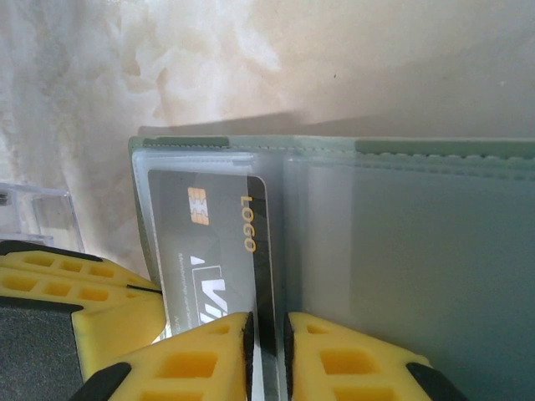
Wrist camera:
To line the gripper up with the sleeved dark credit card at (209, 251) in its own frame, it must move 1.5cm up.
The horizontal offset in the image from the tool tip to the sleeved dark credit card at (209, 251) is 1.9cm left.
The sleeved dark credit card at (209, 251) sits 10.2cm from the camera.
